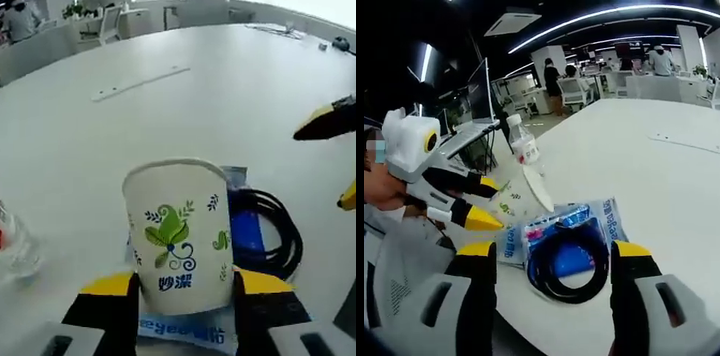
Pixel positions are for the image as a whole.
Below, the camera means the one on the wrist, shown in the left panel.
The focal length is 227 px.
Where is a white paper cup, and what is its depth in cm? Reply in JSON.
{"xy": [178, 237], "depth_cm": 10.3}
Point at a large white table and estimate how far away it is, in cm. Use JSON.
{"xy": [190, 113], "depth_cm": 41.6}
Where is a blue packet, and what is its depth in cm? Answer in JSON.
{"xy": [244, 241], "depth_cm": 21.1}
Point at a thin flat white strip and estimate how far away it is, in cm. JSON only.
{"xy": [139, 83], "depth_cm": 52.4}
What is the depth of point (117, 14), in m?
2.022
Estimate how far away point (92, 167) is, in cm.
31.5
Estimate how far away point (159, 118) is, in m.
0.403
